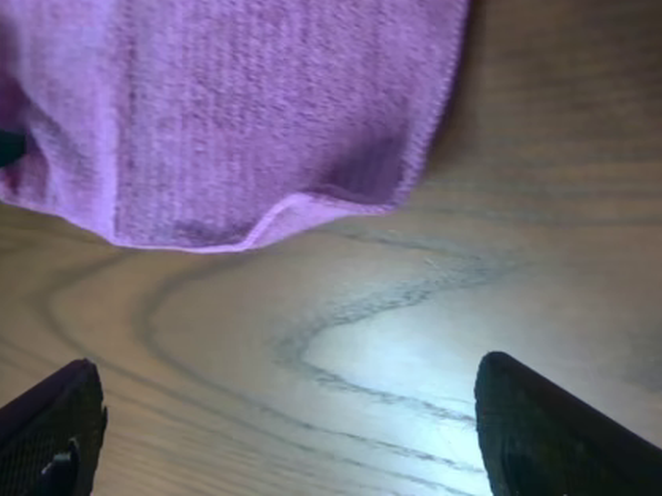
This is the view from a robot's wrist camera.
Report the distance the purple cloth at pixel 222,59 lies ahead of the fingertips along the gripper's heading. Report lengths in m. Roughly is fine. Digits only.
0.17
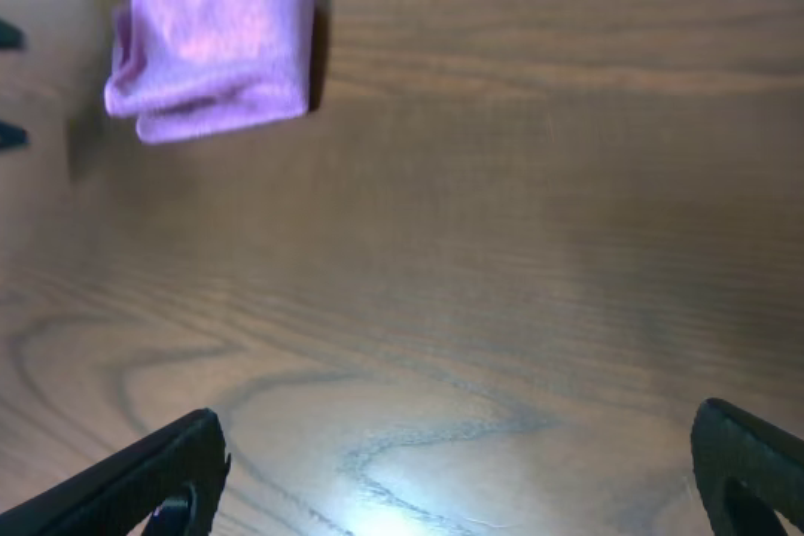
Report the distance the purple cloth at pixel 210,54 lies ahead of the fingertips along the gripper's heading. Report lengths in m. Roughly is fine. Digits only.
0.30
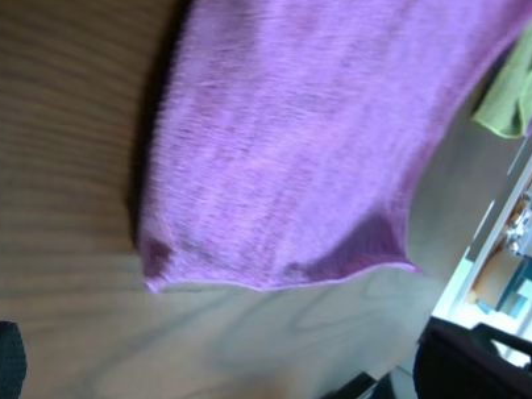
Report the distance the purple cloth at pixel 339,48 lies ahead of the fingertips along the gripper's heading. Report lengths in m. Roughly is fine. Digits only.
0.15
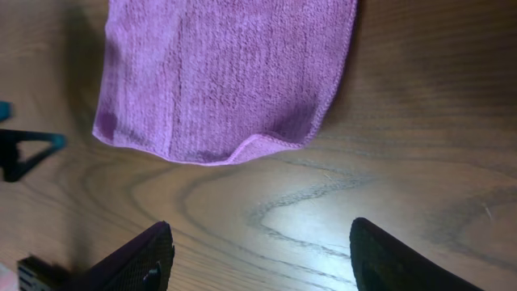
Report the distance the purple cloth at pixel 223,68 lies ahead of the fingertips along the gripper's heading. Report lengths in m. Roughly is fine. Digits only.
0.18
